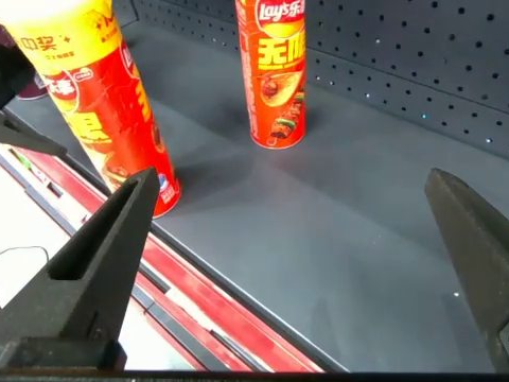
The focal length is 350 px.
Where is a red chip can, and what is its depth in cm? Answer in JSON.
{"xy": [66, 32], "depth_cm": 20.6}
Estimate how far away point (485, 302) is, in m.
0.086
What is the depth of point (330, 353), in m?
0.271
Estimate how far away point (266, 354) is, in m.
0.291
